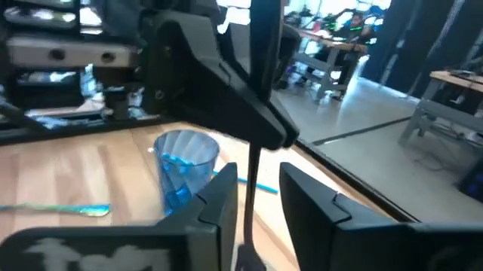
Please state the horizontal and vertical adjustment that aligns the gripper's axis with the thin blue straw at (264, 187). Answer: Right by 3.4 cm / down by 20.0 cm.
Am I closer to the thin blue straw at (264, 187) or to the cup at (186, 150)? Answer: The cup.
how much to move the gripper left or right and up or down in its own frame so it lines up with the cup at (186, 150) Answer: Left by 9.4 cm / down by 10.3 cm.
